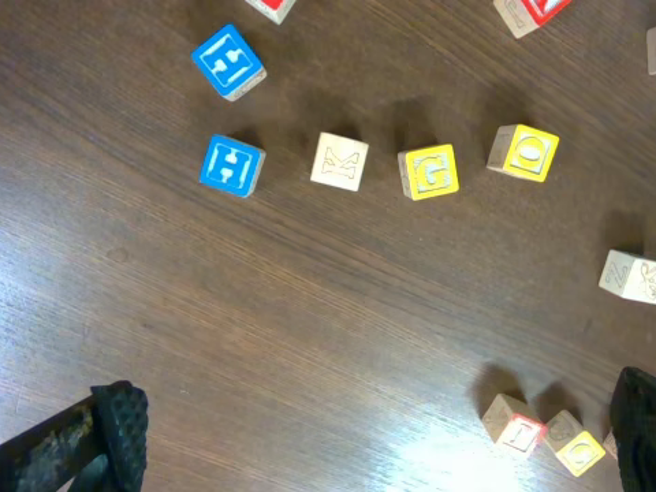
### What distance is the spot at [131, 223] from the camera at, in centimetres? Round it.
31cm.

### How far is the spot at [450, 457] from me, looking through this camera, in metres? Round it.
0.35m.

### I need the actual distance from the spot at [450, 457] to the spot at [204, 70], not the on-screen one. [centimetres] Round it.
34cm.

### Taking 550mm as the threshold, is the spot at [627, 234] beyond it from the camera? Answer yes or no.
No.

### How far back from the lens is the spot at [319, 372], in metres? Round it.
0.33m.

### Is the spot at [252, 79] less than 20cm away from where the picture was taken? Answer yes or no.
No.

